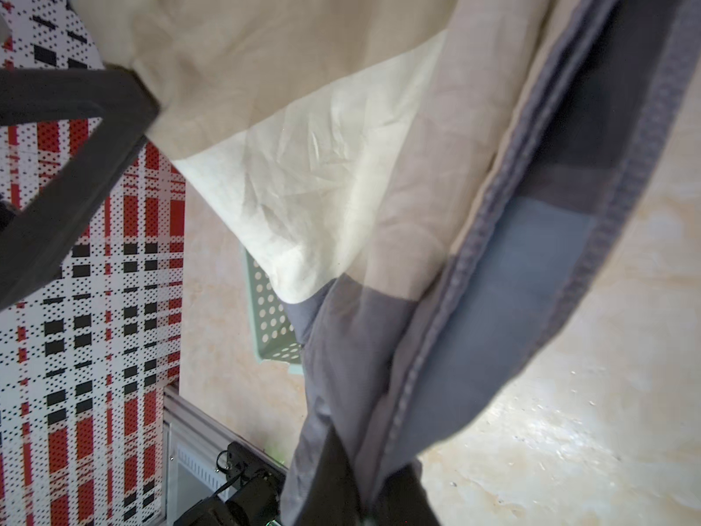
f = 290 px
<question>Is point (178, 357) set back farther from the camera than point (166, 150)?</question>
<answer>Yes.</answer>
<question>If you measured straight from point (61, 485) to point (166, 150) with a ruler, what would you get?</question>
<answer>About 69.8 centimetres.</answer>
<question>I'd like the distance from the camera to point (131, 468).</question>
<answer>About 60.4 centimetres.</answer>
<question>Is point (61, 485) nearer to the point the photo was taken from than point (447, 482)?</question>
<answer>No.</answer>
